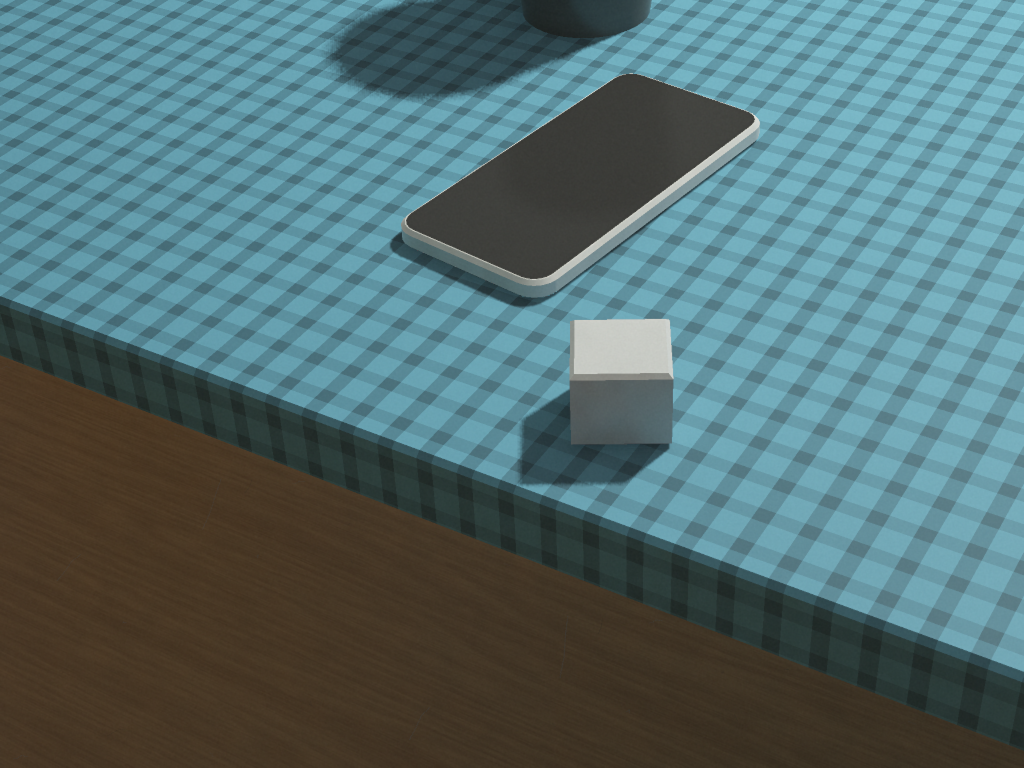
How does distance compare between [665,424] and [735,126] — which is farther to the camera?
[735,126]

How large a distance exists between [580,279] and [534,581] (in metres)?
0.86

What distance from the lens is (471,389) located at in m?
0.59

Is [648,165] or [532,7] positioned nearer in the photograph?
[648,165]

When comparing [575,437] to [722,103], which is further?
[722,103]

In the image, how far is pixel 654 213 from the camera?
65.9 cm

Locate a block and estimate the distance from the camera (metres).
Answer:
[621, 382], 0.543 metres

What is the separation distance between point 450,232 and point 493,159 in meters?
0.05

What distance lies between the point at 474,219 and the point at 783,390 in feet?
0.46

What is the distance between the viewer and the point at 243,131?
726 millimetres

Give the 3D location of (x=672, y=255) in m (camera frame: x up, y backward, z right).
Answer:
(0.047, -0.642, 0.058)

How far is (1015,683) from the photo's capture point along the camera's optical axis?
480 mm

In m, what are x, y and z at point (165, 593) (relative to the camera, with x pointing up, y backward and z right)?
(-0.175, -1.475, -0.290)

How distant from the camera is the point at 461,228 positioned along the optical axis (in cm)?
64.7

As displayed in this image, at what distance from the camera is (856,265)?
63.3 cm

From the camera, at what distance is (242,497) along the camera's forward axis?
61.67 inches

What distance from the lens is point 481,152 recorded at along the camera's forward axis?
70.5cm

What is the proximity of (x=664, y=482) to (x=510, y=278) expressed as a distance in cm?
11.4
